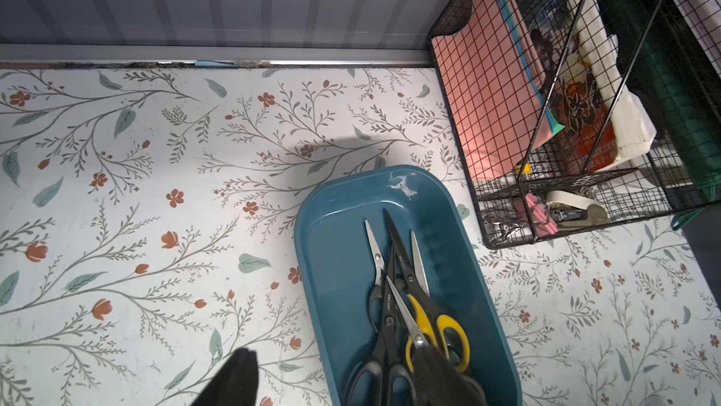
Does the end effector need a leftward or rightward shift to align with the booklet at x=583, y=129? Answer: right
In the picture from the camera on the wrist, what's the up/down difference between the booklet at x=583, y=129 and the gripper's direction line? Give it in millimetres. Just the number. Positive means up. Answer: +6
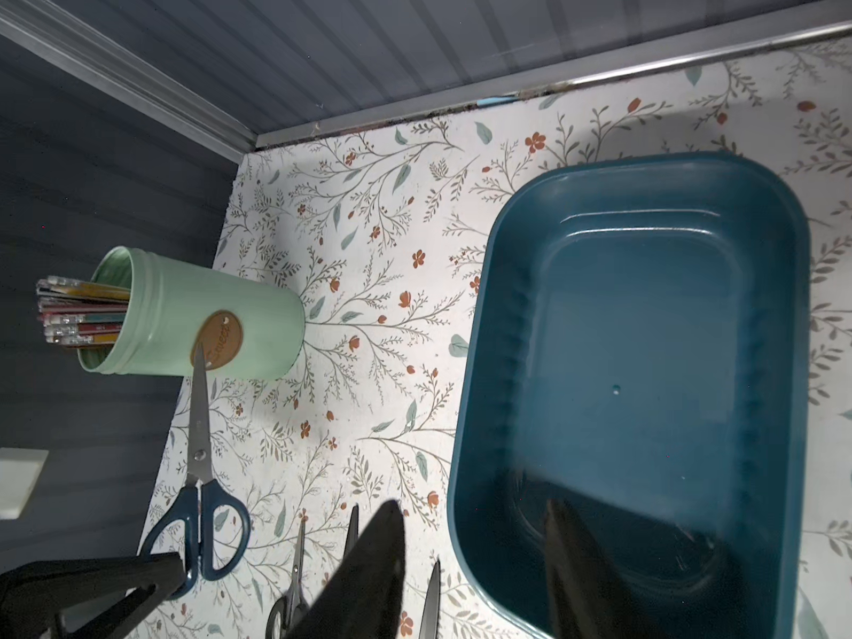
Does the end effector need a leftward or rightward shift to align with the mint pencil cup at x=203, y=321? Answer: left
